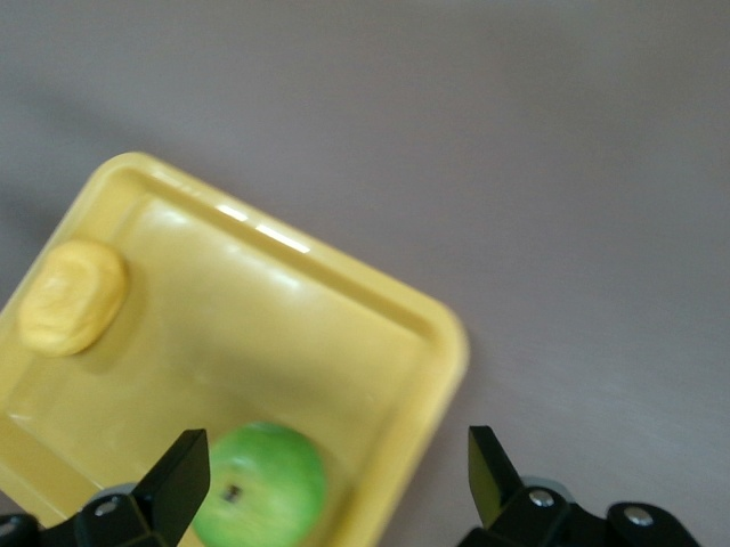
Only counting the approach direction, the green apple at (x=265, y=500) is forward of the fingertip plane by 6.7 cm.
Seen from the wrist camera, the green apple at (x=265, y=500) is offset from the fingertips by 4.4 cm left.
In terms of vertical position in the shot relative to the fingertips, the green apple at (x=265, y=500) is further down.
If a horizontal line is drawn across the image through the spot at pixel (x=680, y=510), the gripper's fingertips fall above it.
